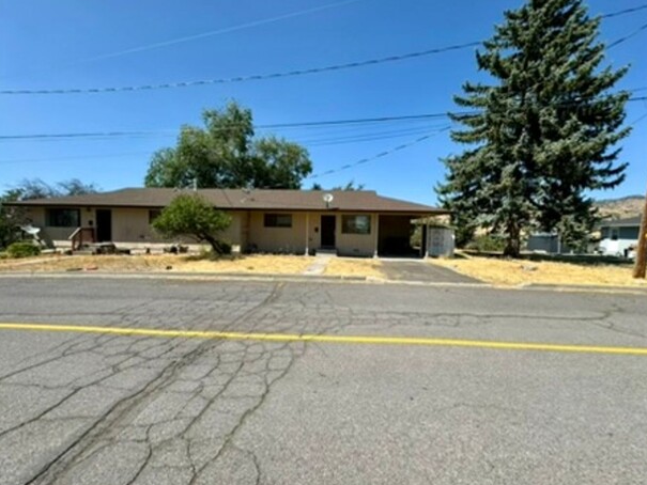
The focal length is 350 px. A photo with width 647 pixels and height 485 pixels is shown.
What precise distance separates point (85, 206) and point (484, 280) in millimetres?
20086

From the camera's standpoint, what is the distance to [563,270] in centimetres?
1392

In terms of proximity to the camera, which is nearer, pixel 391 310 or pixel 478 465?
pixel 478 465

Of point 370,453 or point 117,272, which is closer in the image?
point 370,453

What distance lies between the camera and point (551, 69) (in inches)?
695

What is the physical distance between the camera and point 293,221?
1908 cm

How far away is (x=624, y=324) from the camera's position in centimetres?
587

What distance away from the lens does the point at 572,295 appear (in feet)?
28.3

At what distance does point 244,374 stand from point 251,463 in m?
1.45

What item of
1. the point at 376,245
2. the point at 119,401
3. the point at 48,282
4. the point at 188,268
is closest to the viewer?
the point at 119,401

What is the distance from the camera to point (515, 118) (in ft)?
59.4

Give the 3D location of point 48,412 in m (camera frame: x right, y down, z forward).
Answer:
(-2.22, 1.38, 2.88)

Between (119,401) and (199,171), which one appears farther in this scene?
(199,171)

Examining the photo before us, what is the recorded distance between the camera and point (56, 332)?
504 centimetres

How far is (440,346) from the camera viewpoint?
4.57 meters

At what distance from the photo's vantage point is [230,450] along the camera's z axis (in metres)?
2.38

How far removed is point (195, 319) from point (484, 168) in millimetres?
18305

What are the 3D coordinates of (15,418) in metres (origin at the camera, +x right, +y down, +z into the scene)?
(-2.41, 1.37, 2.78)

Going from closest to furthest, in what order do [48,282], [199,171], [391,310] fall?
[391,310], [48,282], [199,171]

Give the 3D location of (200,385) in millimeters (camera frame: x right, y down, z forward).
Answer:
(-1182, 1374, 3399)

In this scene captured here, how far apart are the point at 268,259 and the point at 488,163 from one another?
507 inches

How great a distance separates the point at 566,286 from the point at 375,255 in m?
9.09

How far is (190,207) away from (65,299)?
7579mm
